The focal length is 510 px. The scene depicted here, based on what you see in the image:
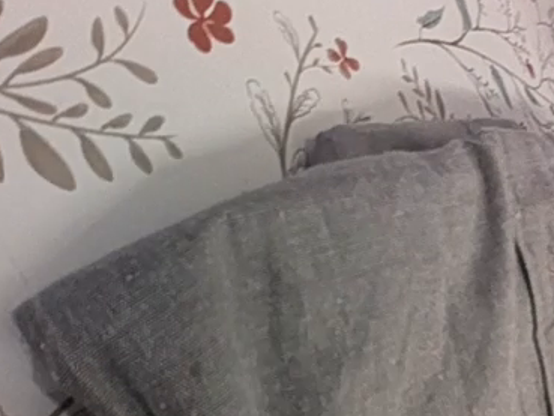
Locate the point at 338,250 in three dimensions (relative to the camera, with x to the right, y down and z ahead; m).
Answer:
(0.013, 0.009, 0.105)

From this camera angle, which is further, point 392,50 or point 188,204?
point 392,50

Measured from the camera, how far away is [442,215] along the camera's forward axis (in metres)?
0.129

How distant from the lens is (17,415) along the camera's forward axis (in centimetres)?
7.1

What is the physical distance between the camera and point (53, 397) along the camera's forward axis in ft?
0.249

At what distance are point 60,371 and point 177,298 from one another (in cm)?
2.4

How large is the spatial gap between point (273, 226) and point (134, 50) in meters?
0.045

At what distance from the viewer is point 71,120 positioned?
8.7 centimetres

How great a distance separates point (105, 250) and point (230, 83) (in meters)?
0.048

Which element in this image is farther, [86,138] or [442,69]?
[442,69]

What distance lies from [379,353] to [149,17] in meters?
0.087

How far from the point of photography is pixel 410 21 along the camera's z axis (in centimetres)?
17.1

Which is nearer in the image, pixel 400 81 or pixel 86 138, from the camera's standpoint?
pixel 86 138

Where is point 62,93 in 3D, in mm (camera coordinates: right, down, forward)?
(-39, -22, 87)

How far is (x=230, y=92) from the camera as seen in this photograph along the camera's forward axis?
4.42 inches

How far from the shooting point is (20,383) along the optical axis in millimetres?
73

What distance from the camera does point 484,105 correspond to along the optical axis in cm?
19.8
